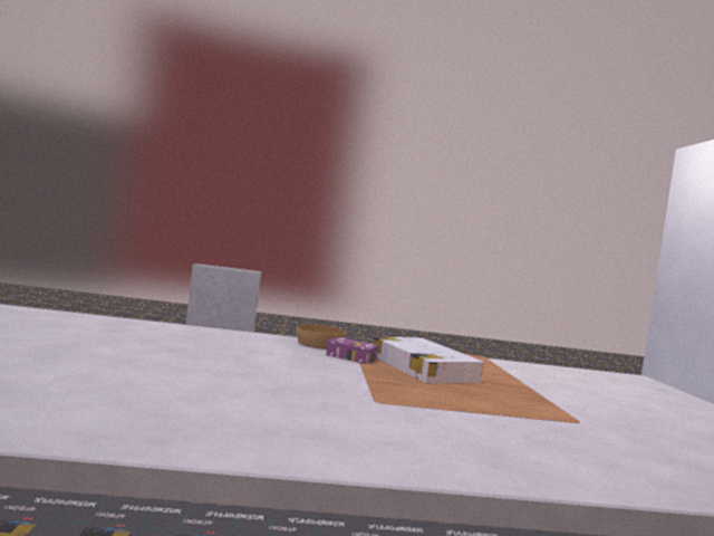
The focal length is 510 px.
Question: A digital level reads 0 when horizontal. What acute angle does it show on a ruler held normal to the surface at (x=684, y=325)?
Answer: 0°

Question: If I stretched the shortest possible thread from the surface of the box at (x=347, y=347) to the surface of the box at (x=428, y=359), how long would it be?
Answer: 7 millimetres

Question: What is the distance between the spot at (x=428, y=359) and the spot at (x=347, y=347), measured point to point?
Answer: 150 millimetres

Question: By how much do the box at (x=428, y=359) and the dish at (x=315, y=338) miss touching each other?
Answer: 58 millimetres

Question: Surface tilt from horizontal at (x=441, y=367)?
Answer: 89°

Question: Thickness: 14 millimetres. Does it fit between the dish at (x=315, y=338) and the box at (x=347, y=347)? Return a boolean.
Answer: false

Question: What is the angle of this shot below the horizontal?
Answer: 2°

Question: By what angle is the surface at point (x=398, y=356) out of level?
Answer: 90°

